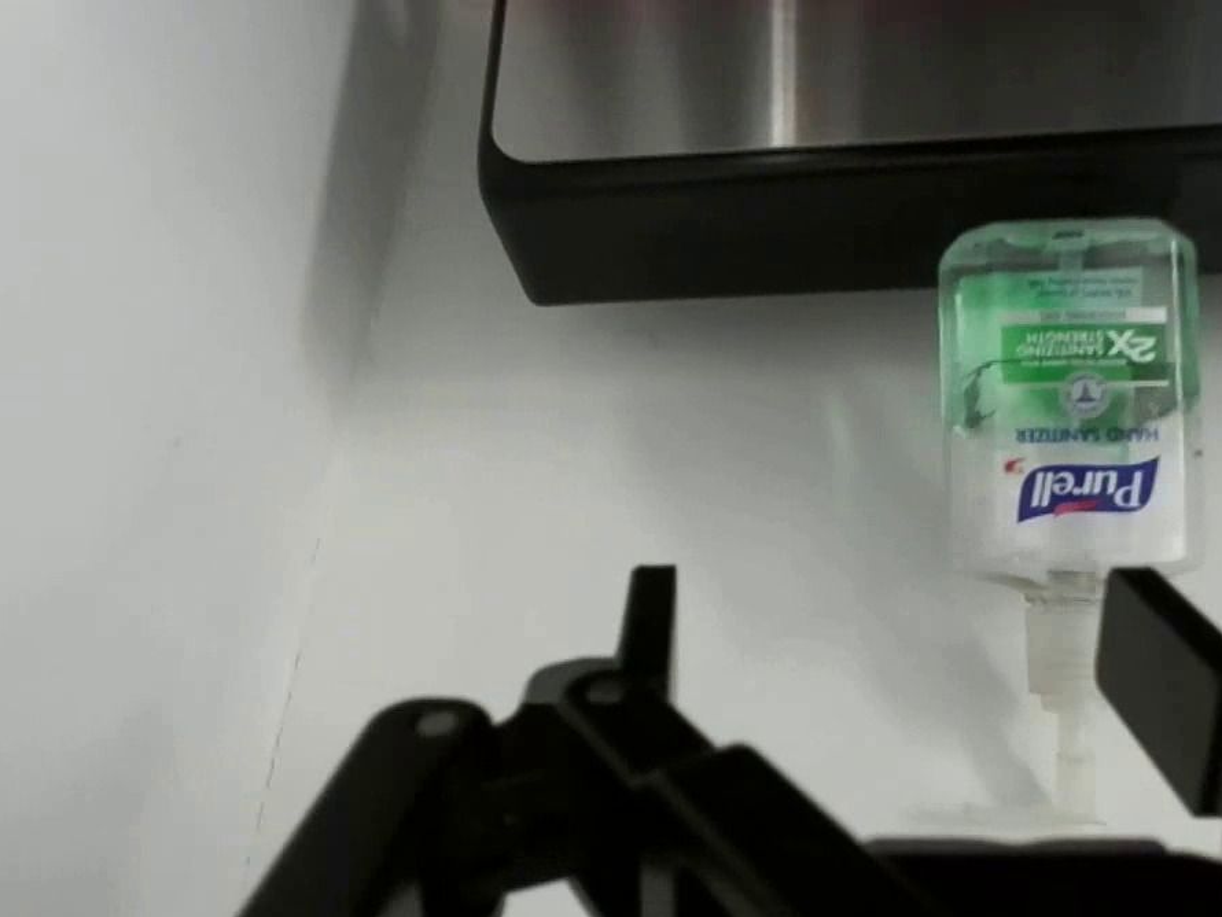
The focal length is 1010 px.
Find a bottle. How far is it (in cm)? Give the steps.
Position in the image: (1068, 313)
Opposite edges: (1066, 221), (1079, 817)
Span in the image = √((1079 - 1066)² + (817 - 221)²) = 596 px
Actual span ≈ 17.7 cm
Distance = focal length · actual span / span in the image = 1010 · 17.7 / 596 = 30.0 cm
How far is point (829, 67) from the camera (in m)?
0.30
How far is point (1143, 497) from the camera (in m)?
0.28
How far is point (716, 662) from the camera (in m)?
0.34
